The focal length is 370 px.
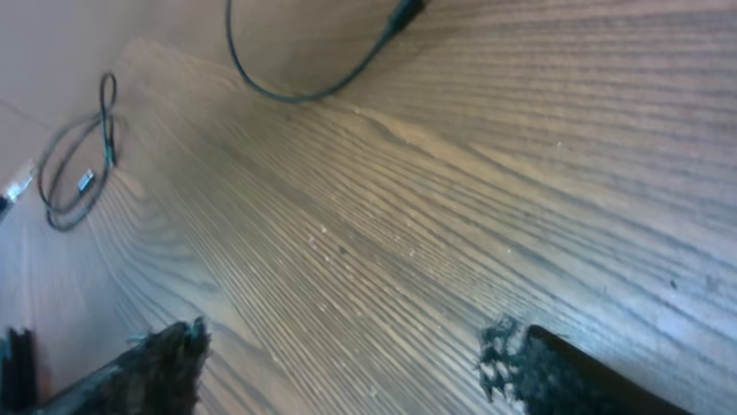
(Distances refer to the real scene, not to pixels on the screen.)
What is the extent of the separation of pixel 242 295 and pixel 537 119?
0.689 feet

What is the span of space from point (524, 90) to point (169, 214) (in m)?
0.317

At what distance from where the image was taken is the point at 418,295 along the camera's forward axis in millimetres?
184

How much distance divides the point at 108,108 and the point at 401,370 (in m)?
0.645

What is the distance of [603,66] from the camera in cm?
17.9

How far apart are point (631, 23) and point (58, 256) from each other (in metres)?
0.608

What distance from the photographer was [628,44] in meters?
0.177

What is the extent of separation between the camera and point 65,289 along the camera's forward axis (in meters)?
0.415

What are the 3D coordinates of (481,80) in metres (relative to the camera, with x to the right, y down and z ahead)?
(0.068, -0.073, 0.216)

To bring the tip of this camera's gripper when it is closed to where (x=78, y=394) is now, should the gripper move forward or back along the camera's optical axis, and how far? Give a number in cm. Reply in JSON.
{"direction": "back", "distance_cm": 3.7}

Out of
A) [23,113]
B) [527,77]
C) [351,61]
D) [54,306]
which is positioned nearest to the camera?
[527,77]

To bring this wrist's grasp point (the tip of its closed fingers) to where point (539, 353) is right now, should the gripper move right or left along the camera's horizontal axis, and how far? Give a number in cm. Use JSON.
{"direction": "right", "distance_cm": 3.9}

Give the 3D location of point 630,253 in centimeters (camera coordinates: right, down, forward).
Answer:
(10.3, 1.8, 14.4)

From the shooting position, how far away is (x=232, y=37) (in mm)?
438

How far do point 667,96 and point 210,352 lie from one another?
0.946 ft

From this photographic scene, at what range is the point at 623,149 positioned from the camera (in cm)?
16.0

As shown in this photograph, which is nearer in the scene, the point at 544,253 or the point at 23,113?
the point at 544,253

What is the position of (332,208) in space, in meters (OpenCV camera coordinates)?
(-0.021, 0.001, 0.239)

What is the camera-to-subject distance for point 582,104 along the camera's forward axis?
0.178 metres

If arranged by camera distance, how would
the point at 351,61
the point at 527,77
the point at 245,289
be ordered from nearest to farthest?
the point at 527,77, the point at 245,289, the point at 351,61

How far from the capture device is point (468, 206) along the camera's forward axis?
7.44 inches

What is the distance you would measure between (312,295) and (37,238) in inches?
21.40

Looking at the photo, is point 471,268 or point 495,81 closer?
point 471,268

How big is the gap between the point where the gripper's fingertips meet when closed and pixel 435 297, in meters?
0.091

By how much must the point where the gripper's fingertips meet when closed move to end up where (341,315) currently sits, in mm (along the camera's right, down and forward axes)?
(-13, 25, 109)

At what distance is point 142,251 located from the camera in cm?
35.2

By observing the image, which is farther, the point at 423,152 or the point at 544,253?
the point at 423,152
